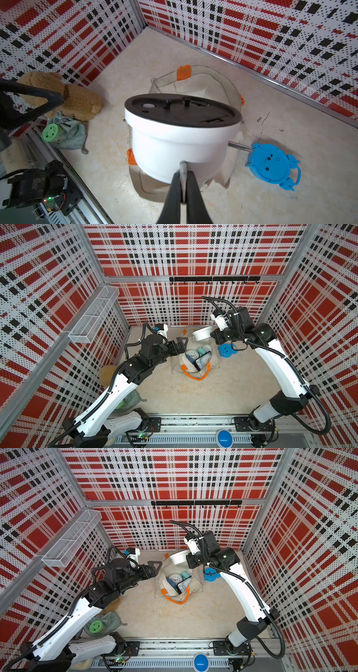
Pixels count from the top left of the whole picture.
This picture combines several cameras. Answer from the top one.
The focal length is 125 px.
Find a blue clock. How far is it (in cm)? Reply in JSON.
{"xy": [271, 165], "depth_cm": 38.3}
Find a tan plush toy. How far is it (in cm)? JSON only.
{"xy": [77, 97], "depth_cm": 48.6}
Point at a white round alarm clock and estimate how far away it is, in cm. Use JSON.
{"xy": [180, 143], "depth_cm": 9.0}
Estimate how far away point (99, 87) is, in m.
0.615
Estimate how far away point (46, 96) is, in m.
0.168
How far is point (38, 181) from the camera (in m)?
0.373
